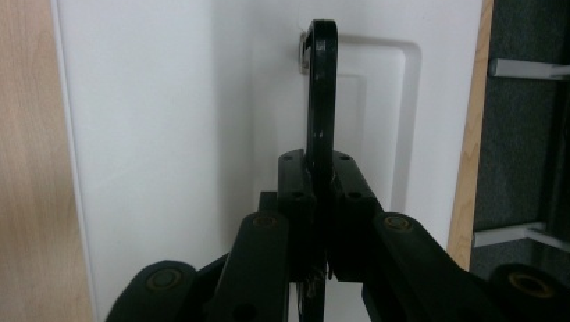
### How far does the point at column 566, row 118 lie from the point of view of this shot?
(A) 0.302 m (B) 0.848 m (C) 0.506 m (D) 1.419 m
D

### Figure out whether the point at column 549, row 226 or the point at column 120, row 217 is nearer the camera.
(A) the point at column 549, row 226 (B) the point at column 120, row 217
B

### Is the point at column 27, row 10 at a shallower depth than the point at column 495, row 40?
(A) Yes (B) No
A

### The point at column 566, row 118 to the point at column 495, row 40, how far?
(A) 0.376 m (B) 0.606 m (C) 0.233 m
B

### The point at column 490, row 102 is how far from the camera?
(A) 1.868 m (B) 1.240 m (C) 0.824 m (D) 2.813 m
B

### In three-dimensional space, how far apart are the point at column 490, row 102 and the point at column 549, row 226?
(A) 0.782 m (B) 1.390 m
A

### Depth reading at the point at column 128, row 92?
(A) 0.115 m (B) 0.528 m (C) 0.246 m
C

